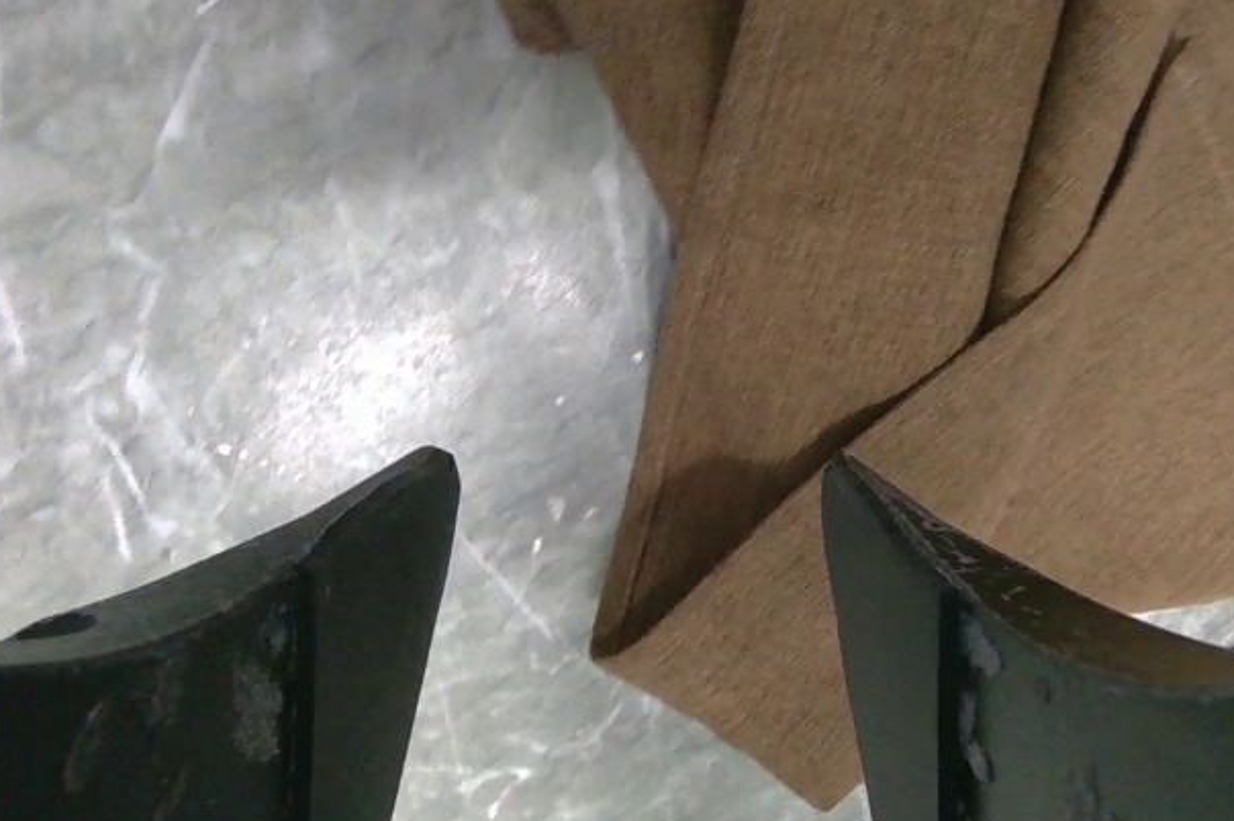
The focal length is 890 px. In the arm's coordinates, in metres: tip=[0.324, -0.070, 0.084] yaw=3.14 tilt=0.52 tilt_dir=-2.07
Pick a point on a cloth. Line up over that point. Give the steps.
Cloth: pixel (1085, 127)
Where the gripper would land: (568, 307)
Error right in the picture ≈ 0.112 m
Error up in the picture ≈ 0.044 m
Picture right, in the arm's axes = (cos(yaw), sin(yaw)) = (cos(3.14), sin(3.14)) = (-1.000, 0.002)
Picture up, in the arm's axes = (-sin(yaw), cos(yaw)) = (-0.002, -1.000)
Move = error right × picture right + error up × picture up = 0.112 × (-1.000, 0.002) + 0.044 × (-0.002, -1.000) = (-0.112, -0.044) m
Goal = tip + move = (0.324, -0.070) + (-0.112, -0.044) = (0.212, -0.114) m
Length of the move = √((-0.112)² + (-0.044)²) = 0.120 m
Lined up already (within 0.02 m)? 0.120 ≥ 0.02, so no
